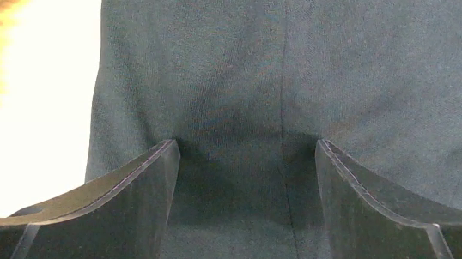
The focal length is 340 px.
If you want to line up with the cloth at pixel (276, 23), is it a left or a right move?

Easy: right.

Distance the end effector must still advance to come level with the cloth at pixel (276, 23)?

Looks like 3.4 cm.

